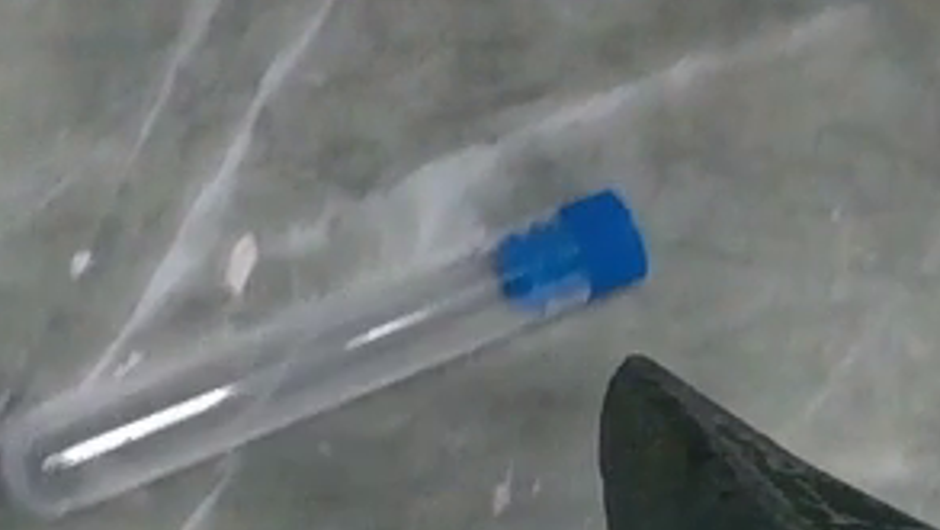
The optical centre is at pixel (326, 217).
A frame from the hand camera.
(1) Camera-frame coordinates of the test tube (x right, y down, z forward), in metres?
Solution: (-0.023, 0.027, 0.178)
